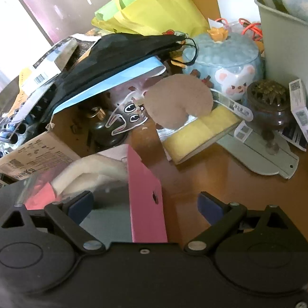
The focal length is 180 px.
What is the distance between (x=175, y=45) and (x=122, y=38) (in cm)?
11.2

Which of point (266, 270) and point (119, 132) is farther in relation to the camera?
point (119, 132)

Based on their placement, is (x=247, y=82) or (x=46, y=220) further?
(x=247, y=82)

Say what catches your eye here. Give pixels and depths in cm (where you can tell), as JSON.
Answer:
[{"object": "blue jar", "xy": [225, 64], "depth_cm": 23.3}, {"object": "dark burner", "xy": [267, 104]}]

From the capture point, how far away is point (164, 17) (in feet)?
0.91

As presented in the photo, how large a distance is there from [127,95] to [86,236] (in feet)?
0.91

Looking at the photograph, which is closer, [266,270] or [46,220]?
[266,270]

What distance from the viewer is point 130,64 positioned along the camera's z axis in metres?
0.24

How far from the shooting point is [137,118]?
317 mm

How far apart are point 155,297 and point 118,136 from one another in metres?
0.30

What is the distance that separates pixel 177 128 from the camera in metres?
0.28

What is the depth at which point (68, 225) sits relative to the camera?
0.06 meters

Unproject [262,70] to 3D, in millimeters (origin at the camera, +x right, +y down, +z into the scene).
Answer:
(192, -145, 239)

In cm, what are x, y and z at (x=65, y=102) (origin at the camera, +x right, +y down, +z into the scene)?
(-13.6, -8.0, 24.0)

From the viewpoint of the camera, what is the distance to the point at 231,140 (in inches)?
9.87

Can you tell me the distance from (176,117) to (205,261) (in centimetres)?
24.7

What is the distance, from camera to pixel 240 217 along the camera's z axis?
0.237 ft

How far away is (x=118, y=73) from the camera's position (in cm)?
24.6
